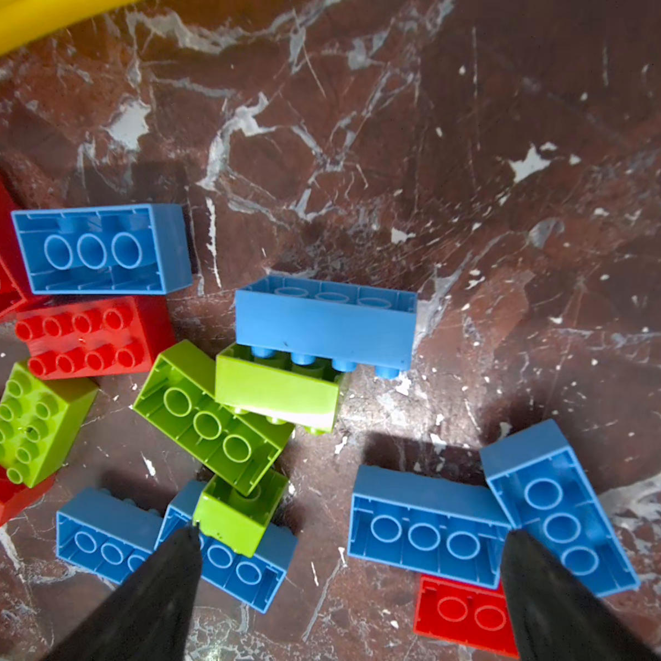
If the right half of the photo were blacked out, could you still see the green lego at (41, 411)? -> yes
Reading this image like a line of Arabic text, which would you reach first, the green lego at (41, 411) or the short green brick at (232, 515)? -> the short green brick
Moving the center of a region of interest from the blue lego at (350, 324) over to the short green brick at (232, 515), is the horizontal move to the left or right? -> left
